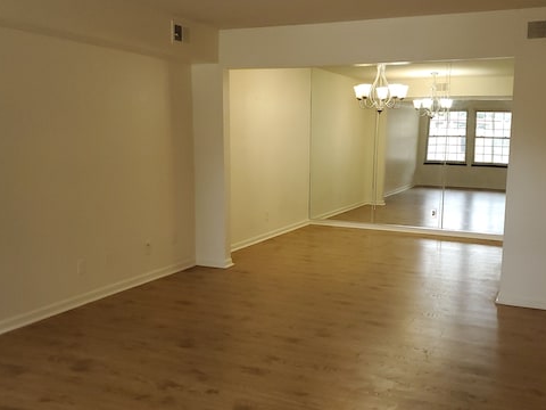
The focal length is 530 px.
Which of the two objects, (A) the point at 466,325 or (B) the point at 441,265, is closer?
(A) the point at 466,325

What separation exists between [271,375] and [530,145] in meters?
2.88

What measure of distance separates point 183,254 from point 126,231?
92 centimetres

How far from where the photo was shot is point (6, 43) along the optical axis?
12.4ft

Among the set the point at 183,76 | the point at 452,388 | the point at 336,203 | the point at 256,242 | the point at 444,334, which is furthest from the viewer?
the point at 336,203

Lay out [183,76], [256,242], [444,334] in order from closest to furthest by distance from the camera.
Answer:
[444,334], [183,76], [256,242]

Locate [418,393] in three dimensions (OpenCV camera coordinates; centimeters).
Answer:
(82, 106, 293)

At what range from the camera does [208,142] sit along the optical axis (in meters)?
5.69

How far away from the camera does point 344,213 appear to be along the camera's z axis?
29.2ft

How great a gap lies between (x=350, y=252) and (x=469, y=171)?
2.65 m

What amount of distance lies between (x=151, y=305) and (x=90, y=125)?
1.59 m

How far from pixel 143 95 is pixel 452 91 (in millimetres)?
4784

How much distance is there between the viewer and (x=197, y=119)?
5.69 m

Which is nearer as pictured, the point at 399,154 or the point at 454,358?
the point at 454,358

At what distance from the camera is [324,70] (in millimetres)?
8364

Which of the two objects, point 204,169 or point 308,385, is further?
point 204,169

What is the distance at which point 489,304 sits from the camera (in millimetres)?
4499

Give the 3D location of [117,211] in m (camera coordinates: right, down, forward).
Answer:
(-1.39, 0.06, 4.84)

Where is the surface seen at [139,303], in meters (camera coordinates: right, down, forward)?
(-1.13, 0.84, 4.57)

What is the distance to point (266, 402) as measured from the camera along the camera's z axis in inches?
112

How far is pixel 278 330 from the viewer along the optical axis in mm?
3915

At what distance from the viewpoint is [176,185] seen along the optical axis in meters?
5.56

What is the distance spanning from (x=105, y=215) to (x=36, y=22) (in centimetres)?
168
